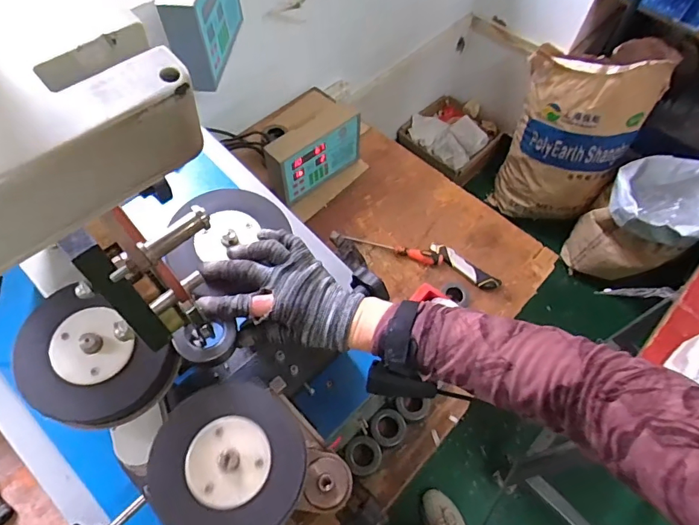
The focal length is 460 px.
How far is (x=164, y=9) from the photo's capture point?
678 mm

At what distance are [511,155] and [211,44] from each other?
1.233 m

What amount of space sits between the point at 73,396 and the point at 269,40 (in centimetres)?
89.1

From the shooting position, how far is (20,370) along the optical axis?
1.330 ft

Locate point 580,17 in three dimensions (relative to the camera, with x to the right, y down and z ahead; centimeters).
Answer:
(72.9, -77.2, 144.8)

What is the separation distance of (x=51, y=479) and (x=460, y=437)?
1.105 meters

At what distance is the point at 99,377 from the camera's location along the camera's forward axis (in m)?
0.413

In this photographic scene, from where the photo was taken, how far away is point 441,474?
1.356 meters

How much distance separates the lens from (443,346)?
1.352ft

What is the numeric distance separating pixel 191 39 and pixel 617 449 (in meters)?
0.741

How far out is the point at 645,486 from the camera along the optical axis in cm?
29.4

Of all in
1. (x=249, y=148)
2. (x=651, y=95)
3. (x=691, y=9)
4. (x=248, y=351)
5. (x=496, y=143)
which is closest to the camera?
(x=248, y=351)

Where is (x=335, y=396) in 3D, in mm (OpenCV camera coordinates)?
(-19, 191, 654)

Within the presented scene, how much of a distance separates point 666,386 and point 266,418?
0.315m

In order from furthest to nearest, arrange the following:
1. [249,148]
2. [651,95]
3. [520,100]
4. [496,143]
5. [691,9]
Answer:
[496,143]
[520,100]
[651,95]
[691,9]
[249,148]

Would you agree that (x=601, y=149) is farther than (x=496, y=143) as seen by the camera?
No

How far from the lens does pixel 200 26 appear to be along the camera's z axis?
70.4cm

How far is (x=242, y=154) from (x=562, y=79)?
3.242ft

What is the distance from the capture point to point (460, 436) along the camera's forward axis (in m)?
1.381

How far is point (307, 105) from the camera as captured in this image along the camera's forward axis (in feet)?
3.880

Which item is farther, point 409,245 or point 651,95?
point 651,95

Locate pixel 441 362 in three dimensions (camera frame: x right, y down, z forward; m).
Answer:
(0.084, 0.091, 0.417)

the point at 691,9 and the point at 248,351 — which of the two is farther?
the point at 691,9
